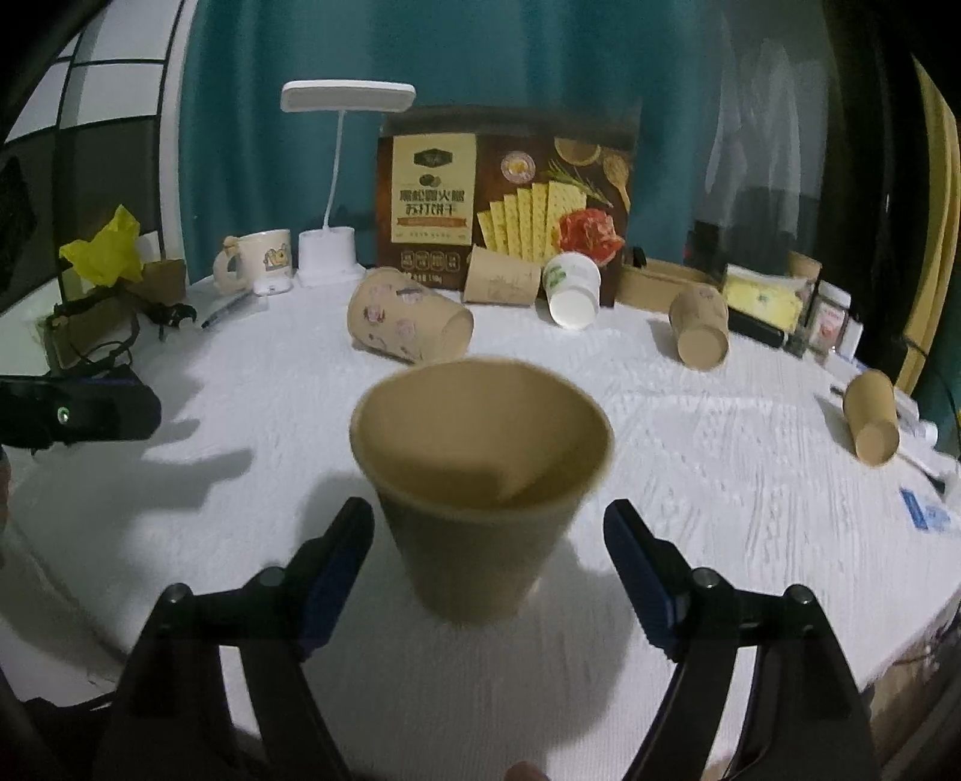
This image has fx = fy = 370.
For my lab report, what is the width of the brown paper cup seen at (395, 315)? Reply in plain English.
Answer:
The real-world width of the brown paper cup seen at (395, 315) is close to 5.9 cm.
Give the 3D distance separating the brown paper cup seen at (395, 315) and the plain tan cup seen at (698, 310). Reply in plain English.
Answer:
The vector from the brown paper cup seen at (395, 315) to the plain tan cup seen at (698, 310) has a length of 28.7 cm.
